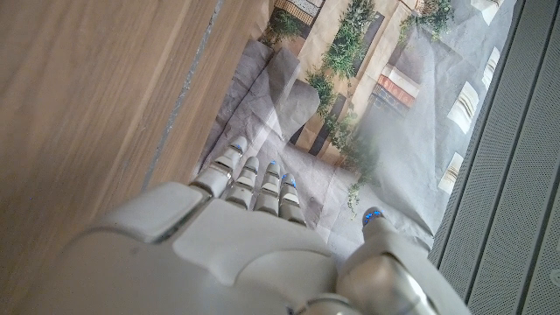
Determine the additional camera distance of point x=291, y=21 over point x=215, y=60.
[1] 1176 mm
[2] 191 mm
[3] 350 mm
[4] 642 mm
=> 2
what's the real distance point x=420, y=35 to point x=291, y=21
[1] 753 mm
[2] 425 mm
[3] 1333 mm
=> 2
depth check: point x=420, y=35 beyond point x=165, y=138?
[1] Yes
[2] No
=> 1
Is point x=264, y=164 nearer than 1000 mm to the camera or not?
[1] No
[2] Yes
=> 2
